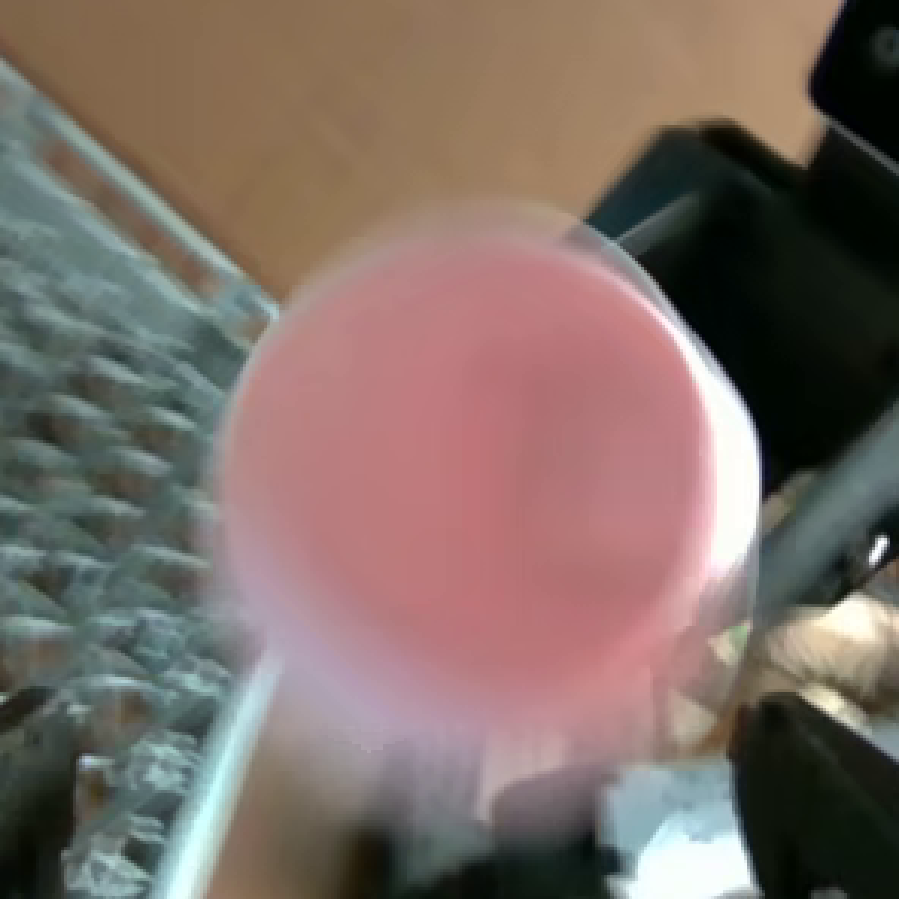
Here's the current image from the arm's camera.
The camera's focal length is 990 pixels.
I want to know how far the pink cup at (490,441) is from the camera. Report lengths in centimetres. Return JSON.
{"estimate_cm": 12.5}

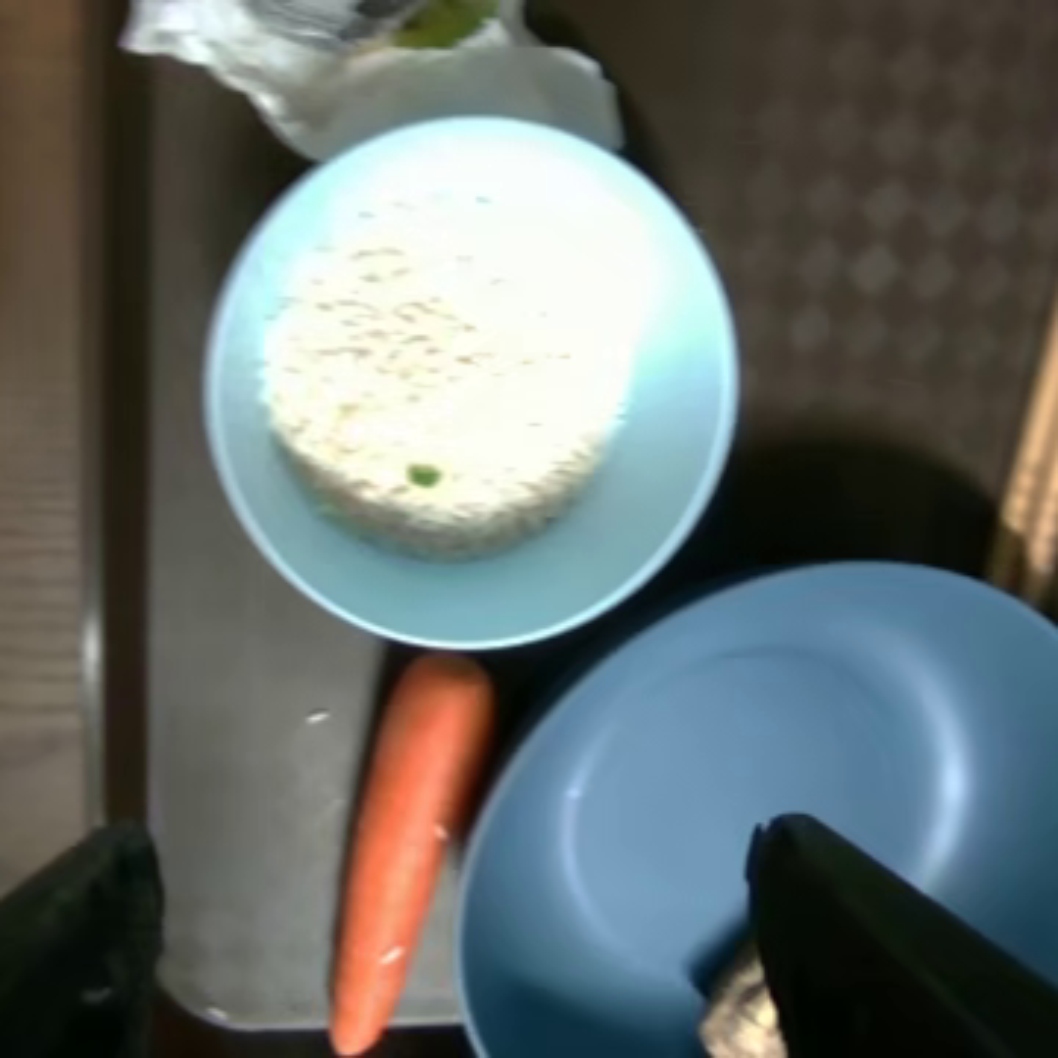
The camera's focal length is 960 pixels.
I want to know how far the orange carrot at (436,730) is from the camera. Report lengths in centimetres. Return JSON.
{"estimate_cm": 25.1}

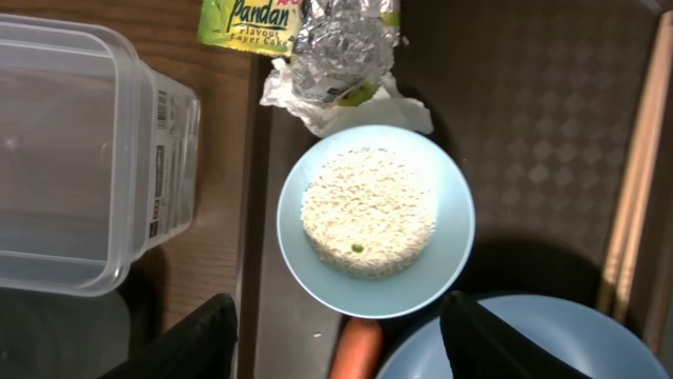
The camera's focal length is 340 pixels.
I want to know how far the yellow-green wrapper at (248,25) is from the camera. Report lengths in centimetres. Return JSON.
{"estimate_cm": 22.2}

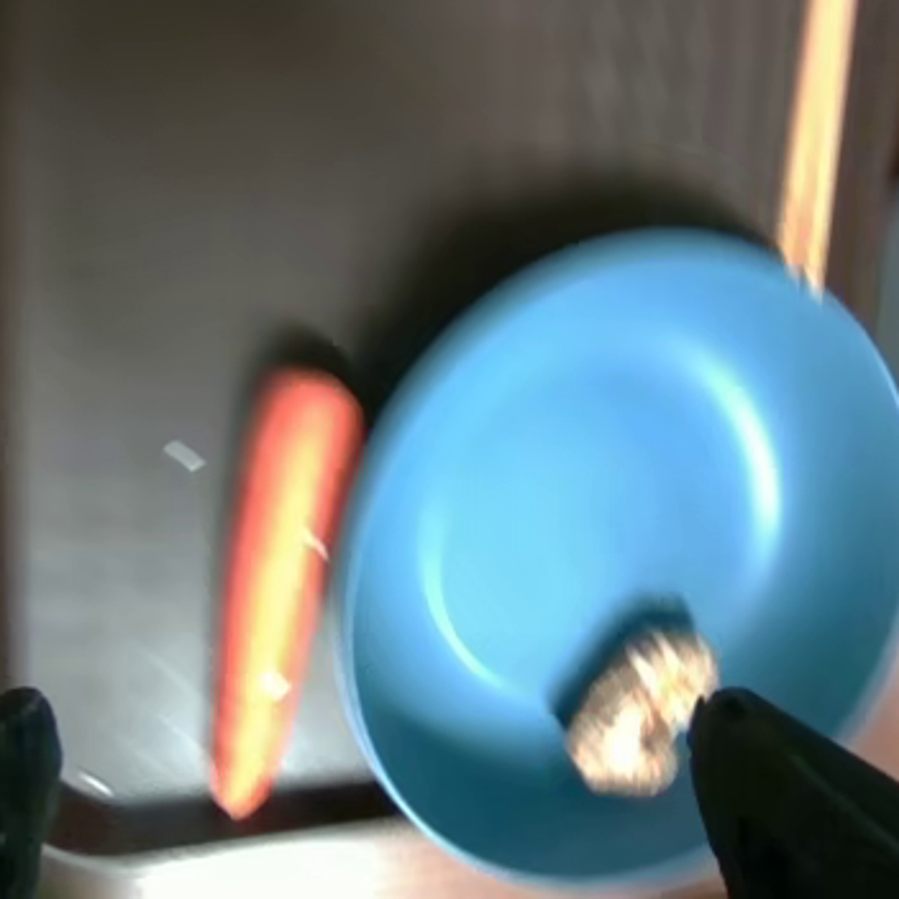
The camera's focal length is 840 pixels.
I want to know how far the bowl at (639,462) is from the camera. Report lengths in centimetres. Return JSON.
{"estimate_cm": 29.2}

